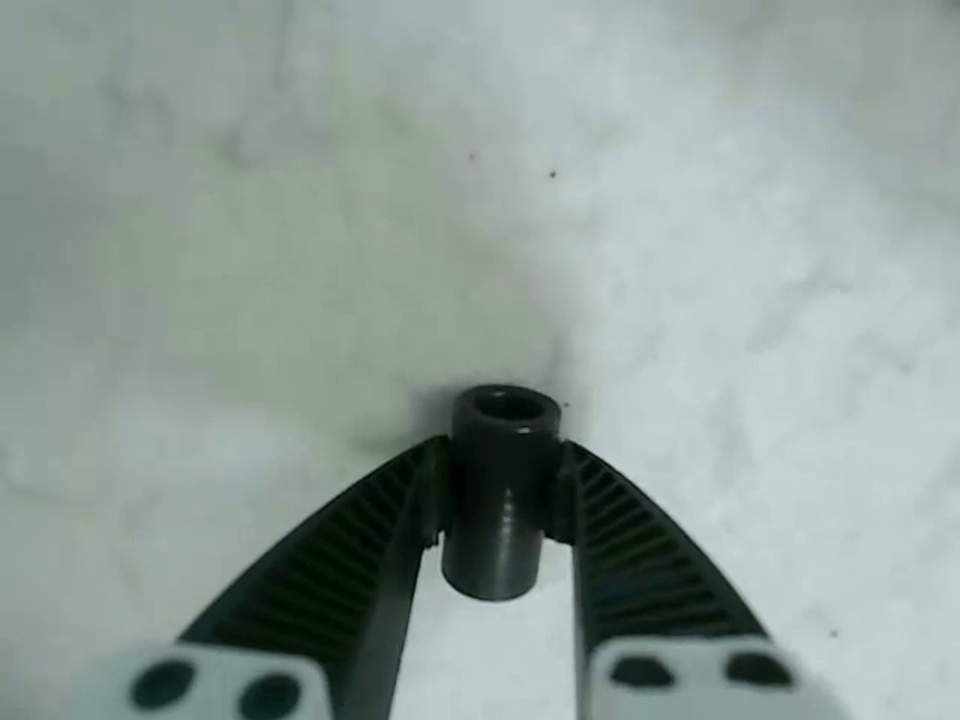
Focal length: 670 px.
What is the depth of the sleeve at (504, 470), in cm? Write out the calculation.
Actual span ≈ 4.1 cm
Edge pixels: (495, 600), (511, 386)
Apparent span = sqrt((511 - 495)^2 + (600 - 386)^2) = 215 px
Distance from the camera = focal length * actual span / apparent span = 670 * 4.1 / 215 = 12.8 cm
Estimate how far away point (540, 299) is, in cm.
12.9
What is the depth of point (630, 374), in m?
0.134
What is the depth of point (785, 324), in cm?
13.1
